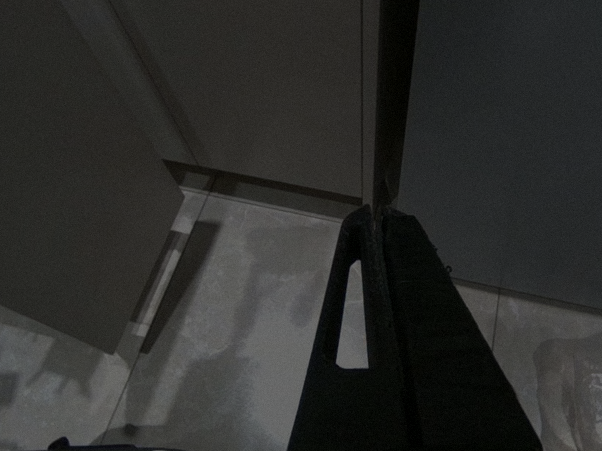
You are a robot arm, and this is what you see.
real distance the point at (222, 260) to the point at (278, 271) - 10.8 cm
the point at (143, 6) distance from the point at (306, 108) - 22.6 cm
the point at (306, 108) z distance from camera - 64.3 cm
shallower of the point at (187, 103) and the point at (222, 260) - the point at (187, 103)
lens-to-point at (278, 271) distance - 88.3 cm
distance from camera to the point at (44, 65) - 52.7 cm
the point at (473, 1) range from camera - 34.7 cm
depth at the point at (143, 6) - 58.2 cm
